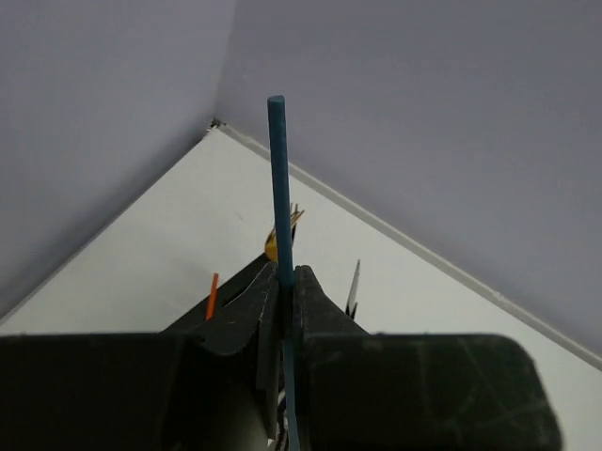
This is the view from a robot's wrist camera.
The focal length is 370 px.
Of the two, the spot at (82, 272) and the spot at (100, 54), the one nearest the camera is the spot at (100, 54).
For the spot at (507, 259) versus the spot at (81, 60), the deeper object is the spot at (507, 259).
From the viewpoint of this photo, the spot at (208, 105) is 24.2 inches away.
